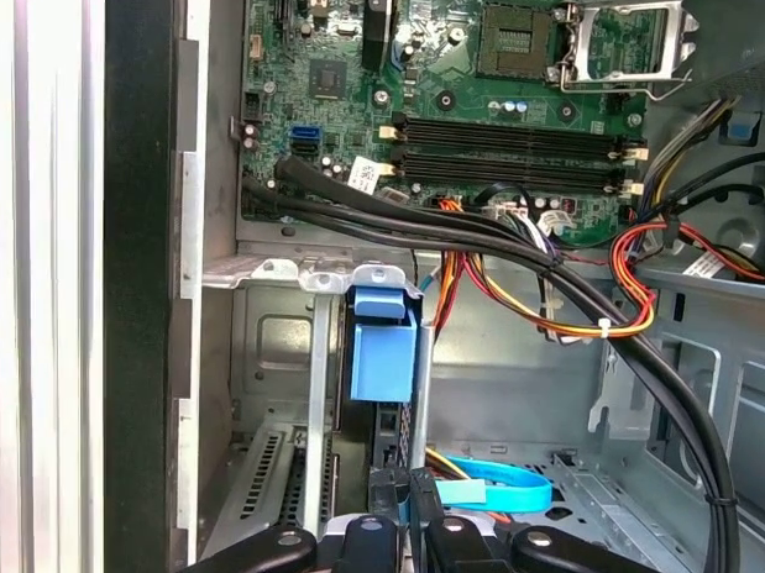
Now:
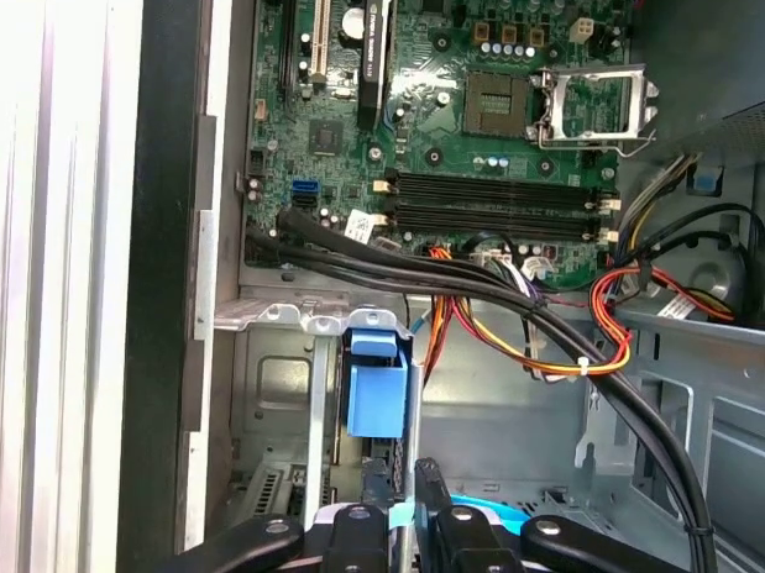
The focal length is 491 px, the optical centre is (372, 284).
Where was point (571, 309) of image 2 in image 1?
[590, 267]
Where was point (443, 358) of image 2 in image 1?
[452, 318]
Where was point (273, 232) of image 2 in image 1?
[272, 183]
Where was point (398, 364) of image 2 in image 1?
[406, 325]
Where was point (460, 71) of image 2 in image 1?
[476, 3]
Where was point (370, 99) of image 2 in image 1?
[376, 31]
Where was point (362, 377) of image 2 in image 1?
[367, 337]
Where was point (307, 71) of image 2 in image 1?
[306, 2]
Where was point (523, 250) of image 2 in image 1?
[540, 203]
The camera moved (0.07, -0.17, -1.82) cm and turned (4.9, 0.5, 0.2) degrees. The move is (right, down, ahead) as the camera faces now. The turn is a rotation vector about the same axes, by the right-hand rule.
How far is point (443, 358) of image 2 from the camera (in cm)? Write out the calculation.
Match in image 1: (452, 318)
Lens distortion: small
Without the rotation = (452, 318) rotated by (-4.9, -0.5, -0.2) degrees = (449, 360)
Parallax in x = 449 − 443 = 6 px, too small to triangulate
Estimated depth ≈ 34.3 cm
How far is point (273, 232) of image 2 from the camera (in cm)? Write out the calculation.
Match in image 1: (272, 183)
Lens distortion: small
Without the rotation = (272, 183) rotated by (-4.9, -0.5, -0.2) degrees = (269, 226)
Parallax in y = 226 − 232 = -6 px, too small to triangulate
Estimated depth ≈ 30.3 cm
